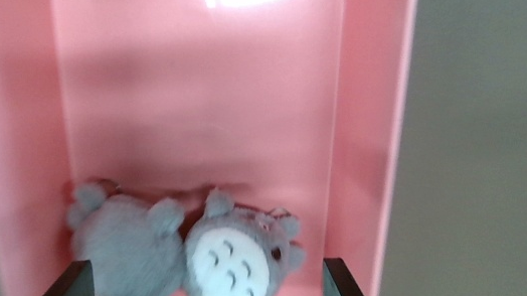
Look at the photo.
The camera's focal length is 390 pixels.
Suppose the pink bin at pixel (176, 57) gets nudged to the right in the picture; would it end up more centred?
Answer:
yes
If the robot grabbed at the view's centre and missed the pink bin at pixel (176, 57), which way should the next attempt move, right or left?
Answer:
left
